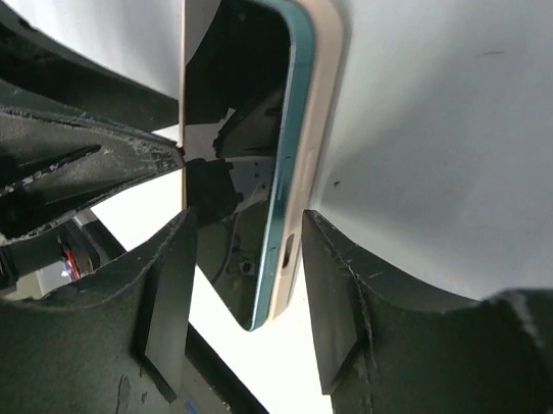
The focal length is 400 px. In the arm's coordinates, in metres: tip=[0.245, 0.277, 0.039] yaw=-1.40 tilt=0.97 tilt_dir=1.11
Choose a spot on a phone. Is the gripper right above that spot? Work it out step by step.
Phone: pixel (262, 39)
Going straight down, the gripper lands at: (256, 213)
Offset right in the image ≈ 0.005 m
Offset up in the image ≈ 0.063 m
Image right, in the arm's axes = (cos(yaw), sin(yaw)) = (cos(-1.40), sin(-1.40)) = (0.170, -0.985)
Image up, in the arm's axes = (-sin(yaw), cos(yaw)) = (0.985, 0.170)
Move = offset right · image right + offset up · image up = 0.005 · (0.170, -0.985) + 0.063 · (0.985, 0.170) = (0.063, 0.006) m
New position = tip + move = (0.245, 0.277) + (0.063, 0.006) = (0.308, 0.283) m
Distance to move = √(0.063² + 0.006²) = 0.063 m
Lined up (within 0.02 m)? 0.063 ≥ 0.02, so no
